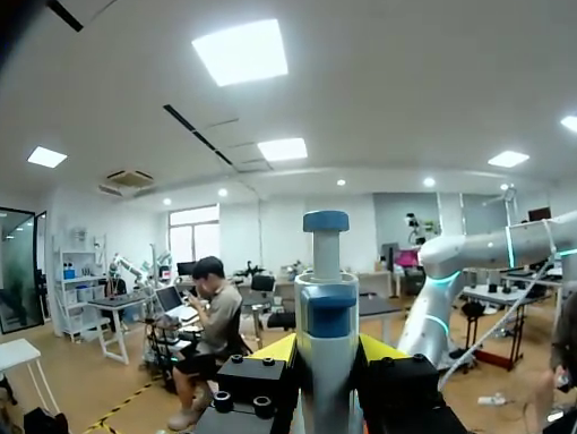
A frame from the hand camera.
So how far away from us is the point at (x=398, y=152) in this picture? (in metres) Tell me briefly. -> Seen from the camera, the point at (x=398, y=152) lies at a depth of 3.283 metres.
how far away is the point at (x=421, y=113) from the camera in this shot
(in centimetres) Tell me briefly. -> Measured from the camera, the point at (x=421, y=113) is 216.2 centimetres away.
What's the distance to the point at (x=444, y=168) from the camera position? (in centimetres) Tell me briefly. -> In camera coordinates, the point at (x=444, y=168) has a depth of 361.1 centimetres.
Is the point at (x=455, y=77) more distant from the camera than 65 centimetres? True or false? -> true
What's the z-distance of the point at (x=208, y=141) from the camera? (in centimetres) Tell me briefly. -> In camera coordinates, the point at (x=208, y=141) has a depth of 276.5 centimetres.
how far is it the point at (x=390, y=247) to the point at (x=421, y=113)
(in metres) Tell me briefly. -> A string stretched from the point at (x=390, y=247) to the point at (x=421, y=113) would measure 3.428 metres.
